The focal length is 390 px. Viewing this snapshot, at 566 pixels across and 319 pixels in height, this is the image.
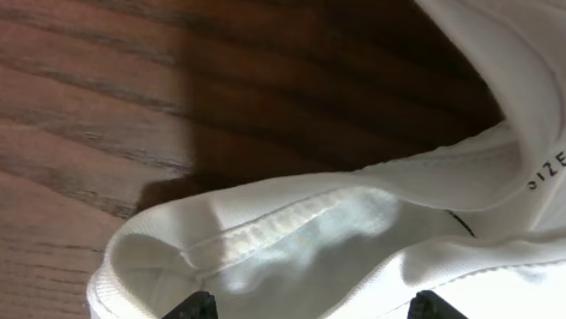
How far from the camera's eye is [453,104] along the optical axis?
0.098 meters

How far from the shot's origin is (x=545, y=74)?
9.2 cm

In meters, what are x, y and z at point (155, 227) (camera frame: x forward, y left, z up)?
(0.107, 0.034, -0.018)

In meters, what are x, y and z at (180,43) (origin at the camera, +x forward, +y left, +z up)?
(0.097, 0.024, 0.028)

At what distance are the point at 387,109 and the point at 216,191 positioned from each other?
50 mm

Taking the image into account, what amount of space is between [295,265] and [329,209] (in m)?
0.020

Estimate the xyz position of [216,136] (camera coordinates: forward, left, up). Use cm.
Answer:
(10.3, 1.7, 0.6)

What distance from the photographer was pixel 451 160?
0.331 ft

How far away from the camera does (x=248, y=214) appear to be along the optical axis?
104 millimetres

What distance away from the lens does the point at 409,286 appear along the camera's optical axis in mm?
105

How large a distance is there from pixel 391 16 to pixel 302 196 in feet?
0.163

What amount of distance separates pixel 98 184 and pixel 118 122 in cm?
1.8

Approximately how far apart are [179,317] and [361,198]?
52 millimetres

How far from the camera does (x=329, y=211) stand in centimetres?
10.4

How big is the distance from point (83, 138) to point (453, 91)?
9.6cm

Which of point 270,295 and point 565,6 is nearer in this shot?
point 565,6

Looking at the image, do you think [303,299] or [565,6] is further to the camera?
[303,299]

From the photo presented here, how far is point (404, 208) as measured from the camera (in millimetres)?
102

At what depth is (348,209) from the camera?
0.339 ft

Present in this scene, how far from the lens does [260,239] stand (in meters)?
0.107

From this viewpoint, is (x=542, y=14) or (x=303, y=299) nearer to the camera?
(x=542, y=14)
